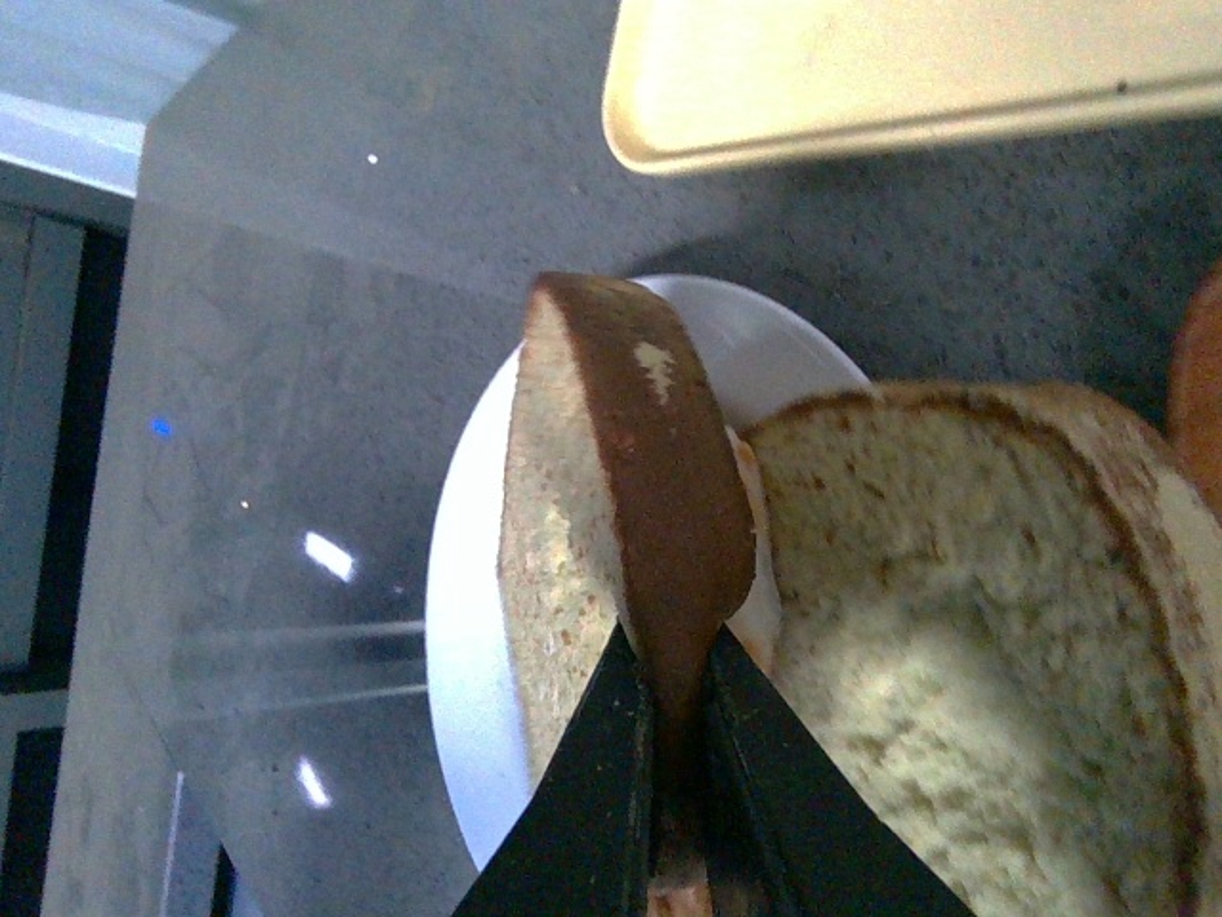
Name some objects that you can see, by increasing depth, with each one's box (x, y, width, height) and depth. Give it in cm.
1. white plate: [426, 275, 441, 594]; 18.4 cm
2. beige cutting board: [603, 0, 619, 174]; 23.5 cm

